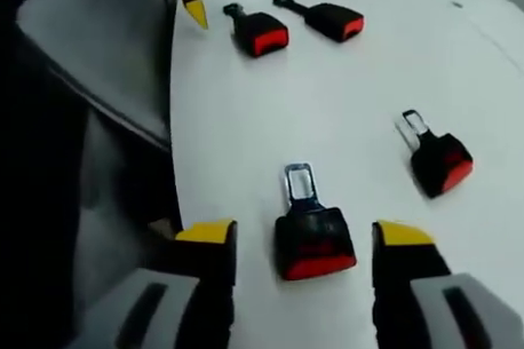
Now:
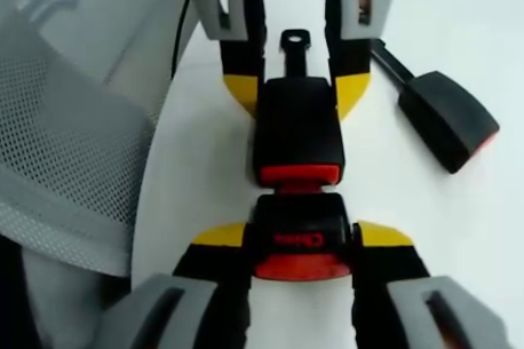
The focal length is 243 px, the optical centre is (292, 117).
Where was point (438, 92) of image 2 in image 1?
[325, 9]
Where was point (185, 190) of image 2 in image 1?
[200, 79]
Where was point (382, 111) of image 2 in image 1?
[297, 28]
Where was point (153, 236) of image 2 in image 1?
[185, 105]
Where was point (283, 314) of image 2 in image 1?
[271, 113]
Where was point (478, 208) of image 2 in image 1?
[366, 57]
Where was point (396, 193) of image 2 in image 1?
[312, 55]
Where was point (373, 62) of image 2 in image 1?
[288, 9]
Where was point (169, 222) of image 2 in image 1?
[194, 95]
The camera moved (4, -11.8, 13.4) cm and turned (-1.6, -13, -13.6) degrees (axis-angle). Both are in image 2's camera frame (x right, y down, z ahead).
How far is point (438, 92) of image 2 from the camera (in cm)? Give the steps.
In image 1: (325, 9)
Lens distortion: too large to triangulate
Depth by eye ≈ 15.2 cm
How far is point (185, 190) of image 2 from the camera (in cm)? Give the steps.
In image 1: (200, 79)
Lens distortion: too large to triangulate
Depth by eye ≈ 14.6 cm
